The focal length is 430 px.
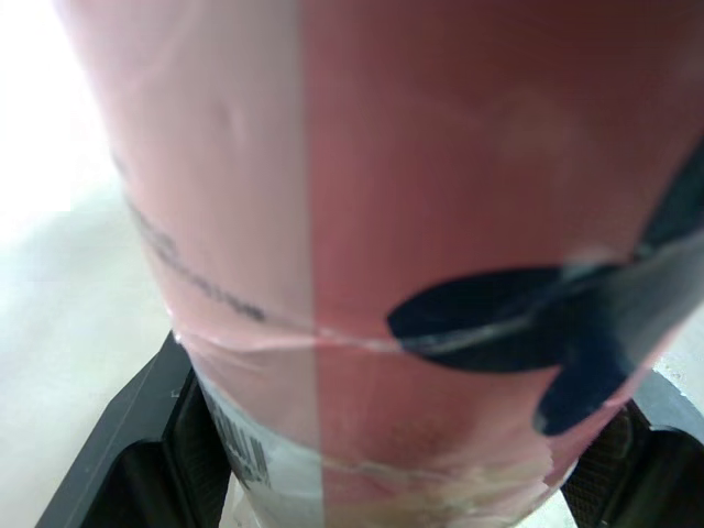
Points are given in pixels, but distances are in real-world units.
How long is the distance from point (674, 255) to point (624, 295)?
1.1 centimetres

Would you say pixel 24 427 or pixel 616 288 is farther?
pixel 24 427

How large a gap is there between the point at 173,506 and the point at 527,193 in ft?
0.220

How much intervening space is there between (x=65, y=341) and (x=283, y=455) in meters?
0.084

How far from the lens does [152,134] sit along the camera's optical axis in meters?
0.053

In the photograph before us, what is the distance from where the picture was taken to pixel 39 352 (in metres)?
0.109

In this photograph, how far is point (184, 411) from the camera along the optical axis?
6.2 centimetres

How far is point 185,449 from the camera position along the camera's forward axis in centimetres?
6.2

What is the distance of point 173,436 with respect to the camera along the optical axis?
6.0cm

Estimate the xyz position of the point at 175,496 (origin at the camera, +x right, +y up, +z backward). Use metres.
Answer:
(-0.027, -0.035, -0.064)

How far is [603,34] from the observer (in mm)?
42

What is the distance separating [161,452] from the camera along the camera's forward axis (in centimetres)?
5.9

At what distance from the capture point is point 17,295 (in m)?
0.119

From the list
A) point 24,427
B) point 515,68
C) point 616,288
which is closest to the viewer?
point 515,68

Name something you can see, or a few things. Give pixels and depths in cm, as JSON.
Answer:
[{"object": "pink wall", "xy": [384, 253], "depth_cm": 4.8}]

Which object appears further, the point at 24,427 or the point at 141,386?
the point at 24,427

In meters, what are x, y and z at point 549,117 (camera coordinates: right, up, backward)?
(0.021, 0.015, -0.045)

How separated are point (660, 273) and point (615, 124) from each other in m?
0.032
